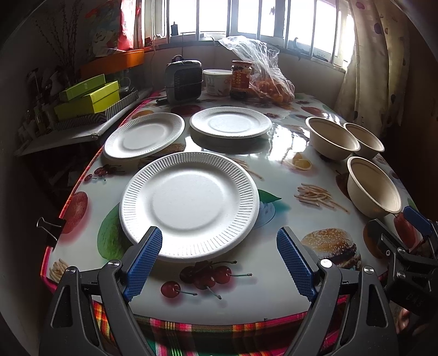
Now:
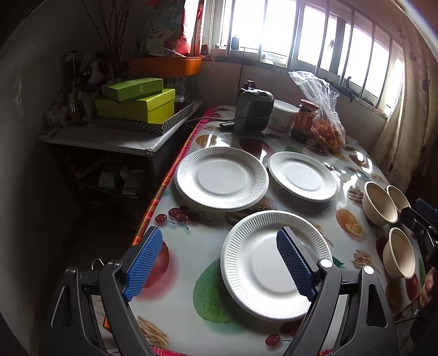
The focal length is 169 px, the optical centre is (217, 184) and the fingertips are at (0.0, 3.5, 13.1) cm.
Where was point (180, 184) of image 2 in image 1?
[106, 149]
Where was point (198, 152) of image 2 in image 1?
[127, 123]
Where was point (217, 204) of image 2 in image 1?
[130, 156]
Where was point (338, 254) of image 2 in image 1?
[271, 188]
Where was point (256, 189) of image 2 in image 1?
[170, 137]
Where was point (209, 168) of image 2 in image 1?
[134, 133]
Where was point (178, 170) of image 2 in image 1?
[107, 139]
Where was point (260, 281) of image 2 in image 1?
[160, 219]
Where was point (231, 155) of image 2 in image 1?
[155, 119]
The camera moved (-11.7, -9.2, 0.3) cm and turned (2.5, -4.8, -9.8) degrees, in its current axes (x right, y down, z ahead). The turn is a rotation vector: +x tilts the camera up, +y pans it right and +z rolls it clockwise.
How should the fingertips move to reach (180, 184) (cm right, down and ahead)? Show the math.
Same point in image 1: (106, 149)
Lens distortion: too large to triangulate
Depth ≈ 29.0 cm
Right of the camera ≈ -6.5 cm
Down from the camera ≈ 0.1 cm
Offset = (right, down, depth) - fingertips = (-6.5, 0.1, 29.0) - (0.0, 3.5, 13.1) = (-6.5, -3.4, 15.9) cm
Would closing now pinch that exact spot? no
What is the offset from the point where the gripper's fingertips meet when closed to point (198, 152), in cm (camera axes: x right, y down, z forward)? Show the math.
Same point in image 1: (127, 123)
Lens distortion: too large to triangulate
Depth ≈ 36.3 cm
Right of the camera ≈ -4.4 cm
Down from the camera ≈ -6.9 cm
Offset = (right, down, depth) - fingertips = (-4.4, -6.9, 36.3) - (0.0, 3.5, 13.1) = (-4.4, -10.4, 23.2) cm
Would closing now pinch that exact spot? no
